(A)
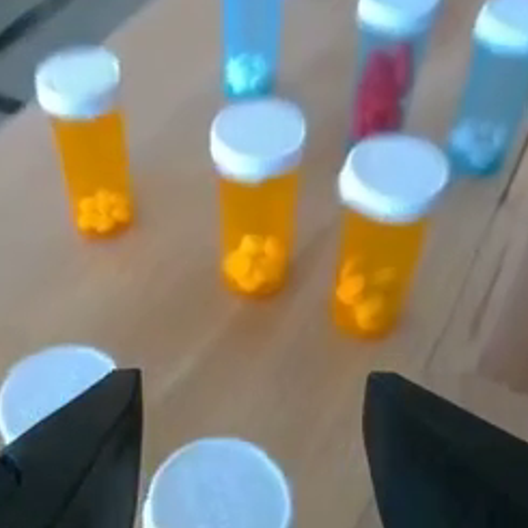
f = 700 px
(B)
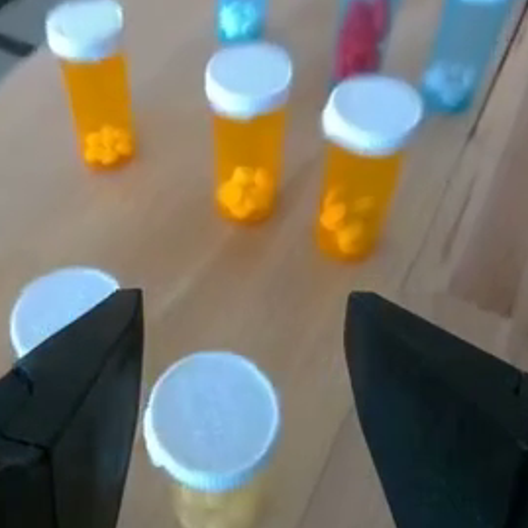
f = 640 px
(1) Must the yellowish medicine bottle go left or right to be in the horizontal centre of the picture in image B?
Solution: left
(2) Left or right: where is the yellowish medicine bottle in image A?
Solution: right
